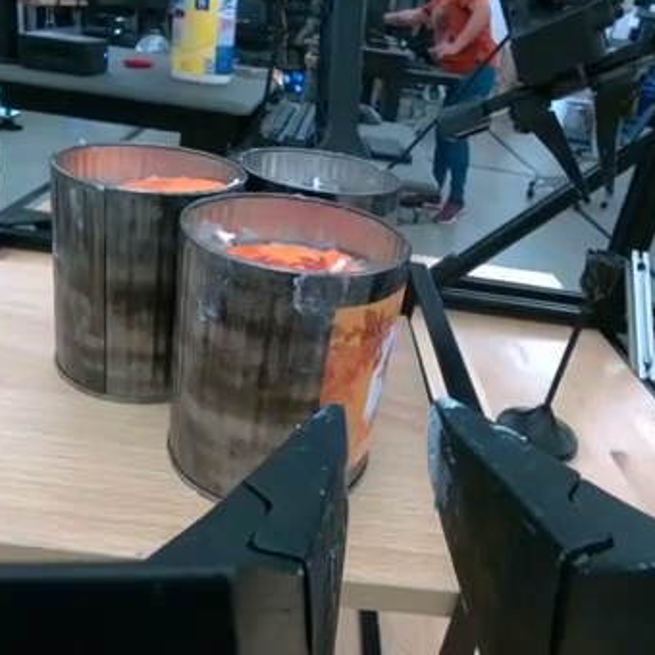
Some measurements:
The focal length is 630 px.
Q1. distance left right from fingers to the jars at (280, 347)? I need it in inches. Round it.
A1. left 1 in

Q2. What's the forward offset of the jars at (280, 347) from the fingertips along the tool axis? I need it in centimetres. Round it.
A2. around 7 cm

